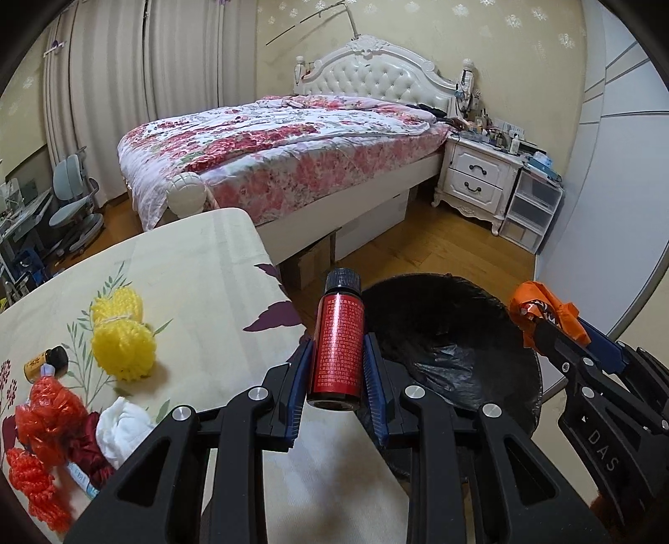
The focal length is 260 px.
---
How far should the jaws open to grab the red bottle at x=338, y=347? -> 2.1 cm.
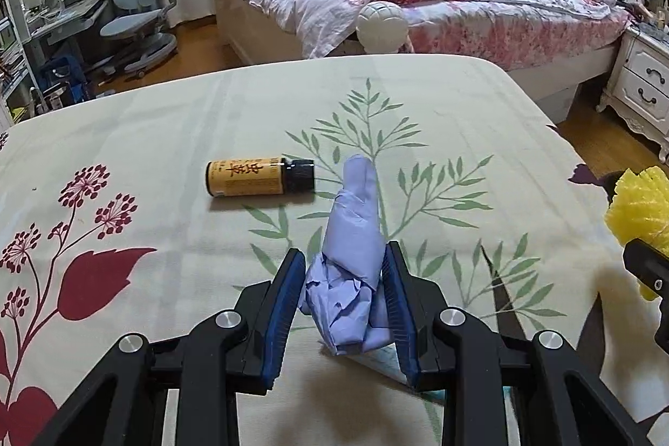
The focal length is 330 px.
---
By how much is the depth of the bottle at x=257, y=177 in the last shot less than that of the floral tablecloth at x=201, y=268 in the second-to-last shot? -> 3.9 cm.
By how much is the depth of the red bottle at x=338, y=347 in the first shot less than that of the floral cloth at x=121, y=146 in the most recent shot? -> 15.8 cm.
